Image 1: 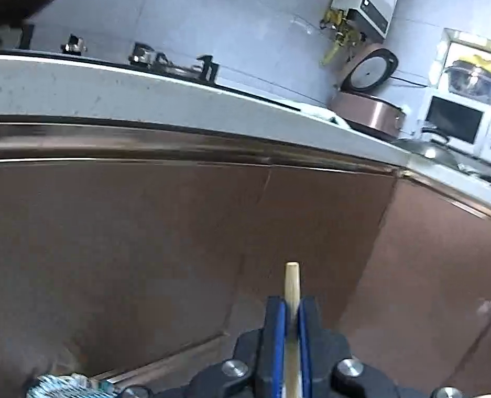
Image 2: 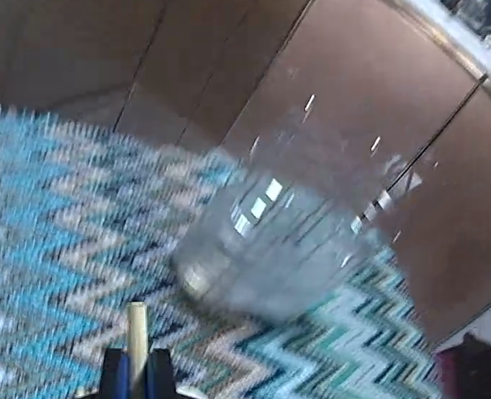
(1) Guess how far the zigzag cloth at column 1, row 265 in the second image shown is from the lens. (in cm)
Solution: 28
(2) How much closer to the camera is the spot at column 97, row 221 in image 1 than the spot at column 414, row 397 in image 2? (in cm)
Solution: 14
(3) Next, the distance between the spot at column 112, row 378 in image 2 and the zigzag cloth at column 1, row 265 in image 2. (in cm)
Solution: 24
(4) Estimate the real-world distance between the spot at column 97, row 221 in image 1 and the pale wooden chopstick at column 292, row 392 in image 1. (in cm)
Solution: 25
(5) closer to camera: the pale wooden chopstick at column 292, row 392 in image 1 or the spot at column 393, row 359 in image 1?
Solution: pale wooden chopstick at column 292, row 392 in image 1
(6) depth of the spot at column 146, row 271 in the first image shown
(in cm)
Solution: 36
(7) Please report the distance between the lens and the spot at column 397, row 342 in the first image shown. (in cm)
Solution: 88
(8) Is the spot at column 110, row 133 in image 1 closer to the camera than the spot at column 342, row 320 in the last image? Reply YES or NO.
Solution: YES.
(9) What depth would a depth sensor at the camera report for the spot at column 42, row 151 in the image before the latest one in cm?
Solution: 23
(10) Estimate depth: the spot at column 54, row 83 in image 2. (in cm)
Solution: 48
